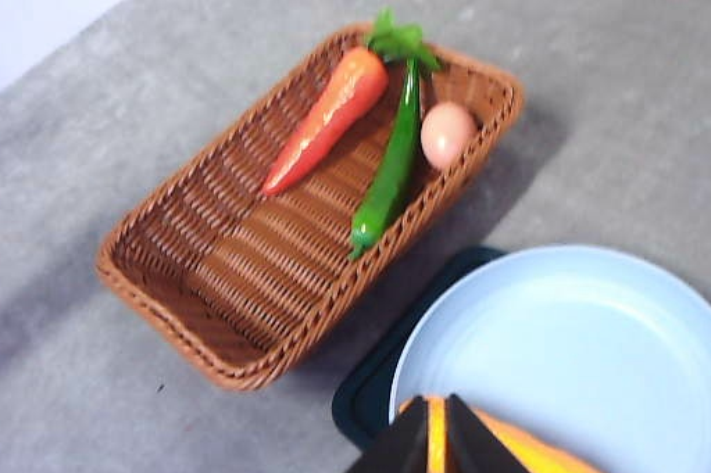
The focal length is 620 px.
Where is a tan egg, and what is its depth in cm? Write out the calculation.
Location: (449, 136)
Endpoints: (427, 160), (463, 106)
Size in pixels = √((463 - 427)² + (160 - 106)²) = 65 px
Real size ≈ 5.0 cm
Distance = focal length · real size / size in pixels = 620 · 5.0 / 65 = 47.7 cm
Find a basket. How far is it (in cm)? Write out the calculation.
Location: (243, 267)
Endpoints: (166, 337), (442, 48)
Size in pixels = √((442 - 166)² + (337 - 48)²) = 400 px
Real size ≈ 29.4 cm
Distance = focal length · real size / size in pixels = 620 · 29.4 / 400 = 45.6 cm
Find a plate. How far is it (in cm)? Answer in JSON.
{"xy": [603, 350], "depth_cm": 38.9}
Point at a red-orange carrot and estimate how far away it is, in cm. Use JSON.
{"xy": [327, 119], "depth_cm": 49.9}
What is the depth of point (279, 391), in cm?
42.7
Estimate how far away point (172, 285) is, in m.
0.475
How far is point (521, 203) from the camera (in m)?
0.475
